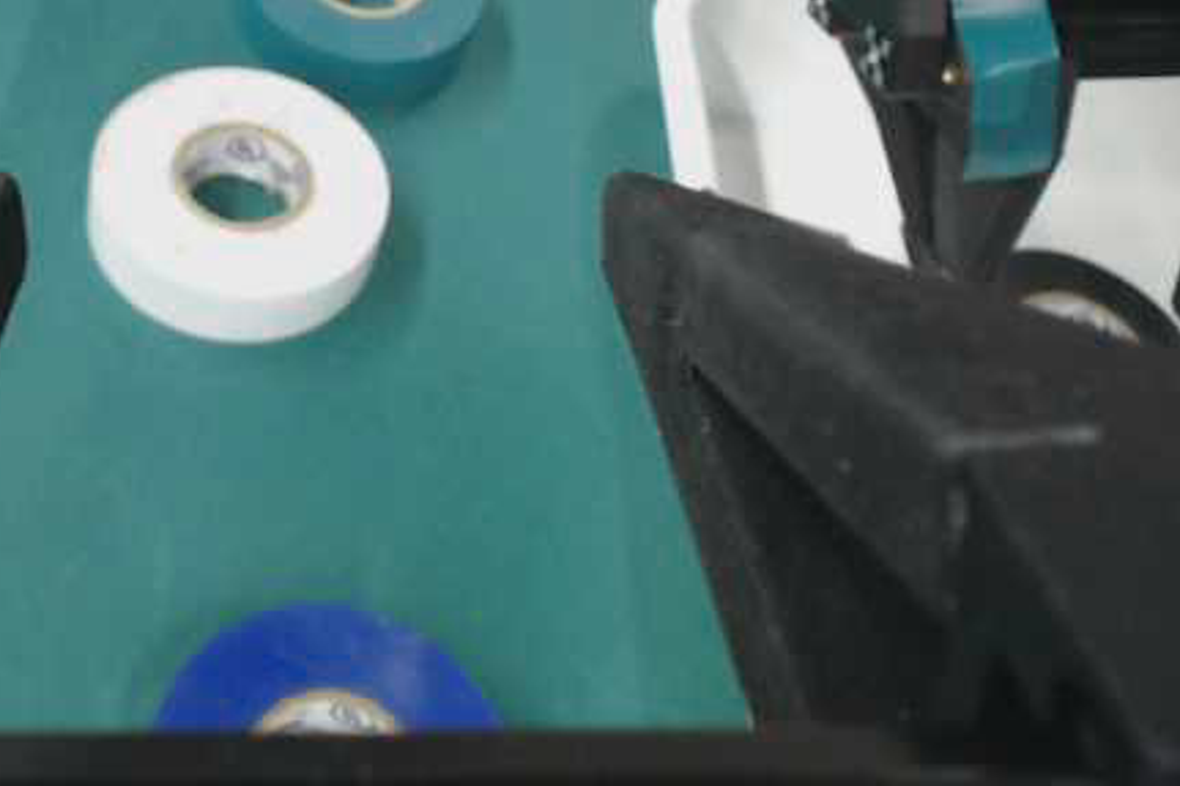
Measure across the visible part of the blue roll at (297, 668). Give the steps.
Physical size ≈ 5.8 cm
Edges: (182, 668), (461, 668)
Size in pixels = 461 - 182 = 279 px
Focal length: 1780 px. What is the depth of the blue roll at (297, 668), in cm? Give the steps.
Distance from the camera = focal length × physical size / size in pixels = 1780 × 5.8 / 279 = 37.0 cm
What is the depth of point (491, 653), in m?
0.389
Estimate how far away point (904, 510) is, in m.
0.093
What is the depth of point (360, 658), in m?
0.365
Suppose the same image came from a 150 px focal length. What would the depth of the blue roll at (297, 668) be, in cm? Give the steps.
Distance from the camera = focal length × physical size / size in pixels = 150 × 5.8 / 279 = 3.1 cm
